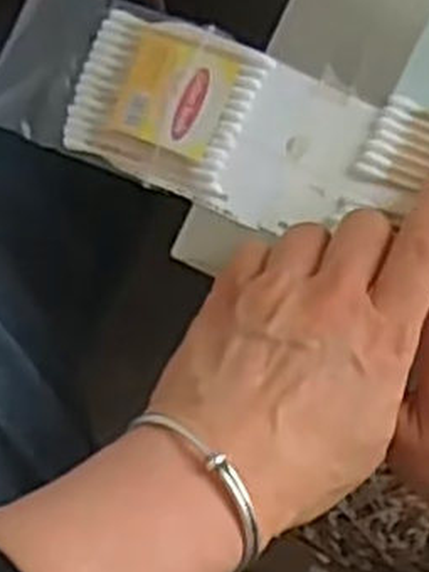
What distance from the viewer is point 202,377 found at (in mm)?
360

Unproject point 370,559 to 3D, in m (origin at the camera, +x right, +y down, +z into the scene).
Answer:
(0.128, 0.223, 0.847)

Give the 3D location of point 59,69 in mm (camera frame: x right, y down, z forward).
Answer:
(-64, -89, 455)

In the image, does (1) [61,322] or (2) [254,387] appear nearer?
(2) [254,387]

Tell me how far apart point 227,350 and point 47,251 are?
0.19 m

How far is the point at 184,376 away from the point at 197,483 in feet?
0.15

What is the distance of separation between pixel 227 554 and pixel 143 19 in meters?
0.22

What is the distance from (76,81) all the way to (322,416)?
0.596ft

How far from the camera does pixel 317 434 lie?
35.4 centimetres

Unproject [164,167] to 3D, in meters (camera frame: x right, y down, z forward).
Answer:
(-0.020, -0.046, 0.427)

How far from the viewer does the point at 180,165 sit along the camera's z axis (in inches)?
16.71

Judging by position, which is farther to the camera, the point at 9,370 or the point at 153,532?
the point at 9,370

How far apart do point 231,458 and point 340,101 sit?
0.16m

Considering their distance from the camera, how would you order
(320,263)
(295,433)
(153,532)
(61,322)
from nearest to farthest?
1. (153,532)
2. (295,433)
3. (320,263)
4. (61,322)

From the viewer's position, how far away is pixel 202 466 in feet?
1.10

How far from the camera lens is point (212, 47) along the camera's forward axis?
42.7cm

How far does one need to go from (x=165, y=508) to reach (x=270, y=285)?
9.6 cm

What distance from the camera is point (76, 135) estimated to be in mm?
443

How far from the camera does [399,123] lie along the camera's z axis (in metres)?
0.42

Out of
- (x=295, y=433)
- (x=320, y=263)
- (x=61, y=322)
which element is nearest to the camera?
(x=295, y=433)

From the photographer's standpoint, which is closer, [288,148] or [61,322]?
[288,148]

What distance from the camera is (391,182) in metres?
0.42

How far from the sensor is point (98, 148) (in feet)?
1.44
